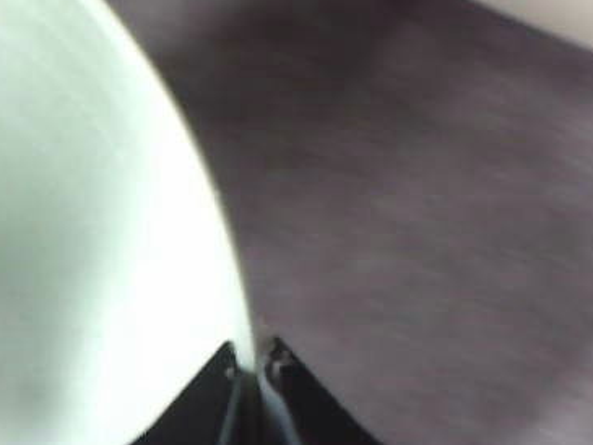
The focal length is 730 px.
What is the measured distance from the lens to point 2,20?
15.4cm

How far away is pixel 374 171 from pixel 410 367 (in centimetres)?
6.5

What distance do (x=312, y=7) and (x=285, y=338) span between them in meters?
0.119

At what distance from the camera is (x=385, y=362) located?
0.773 feet

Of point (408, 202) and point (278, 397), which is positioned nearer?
point (278, 397)

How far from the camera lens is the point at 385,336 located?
0.777 feet

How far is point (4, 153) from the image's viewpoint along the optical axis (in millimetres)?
161

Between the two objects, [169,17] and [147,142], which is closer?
[147,142]

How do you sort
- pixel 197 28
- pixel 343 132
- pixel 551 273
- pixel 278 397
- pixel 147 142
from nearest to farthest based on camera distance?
pixel 278 397 → pixel 147 142 → pixel 551 273 → pixel 343 132 → pixel 197 28

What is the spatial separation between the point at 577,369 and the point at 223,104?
0.148 m

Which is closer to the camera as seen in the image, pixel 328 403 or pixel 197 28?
pixel 328 403

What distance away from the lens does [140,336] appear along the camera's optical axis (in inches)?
6.15

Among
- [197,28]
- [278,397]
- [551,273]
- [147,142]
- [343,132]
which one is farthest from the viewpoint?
[197,28]

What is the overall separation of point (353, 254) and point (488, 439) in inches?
2.73

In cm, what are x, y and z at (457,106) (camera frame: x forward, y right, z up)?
(24.0, 5.2, 3.8)

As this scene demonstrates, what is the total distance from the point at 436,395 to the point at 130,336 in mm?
110

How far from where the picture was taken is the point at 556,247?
0.224 meters

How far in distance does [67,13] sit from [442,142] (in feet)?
0.431

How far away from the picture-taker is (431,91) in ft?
0.799

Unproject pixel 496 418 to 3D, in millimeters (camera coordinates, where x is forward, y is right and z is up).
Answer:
(222, 59, -58)

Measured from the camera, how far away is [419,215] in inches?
9.37

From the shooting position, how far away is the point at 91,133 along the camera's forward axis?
15.5 cm

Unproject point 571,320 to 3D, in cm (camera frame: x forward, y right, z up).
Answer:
(22.1, 8.0, -2.9)
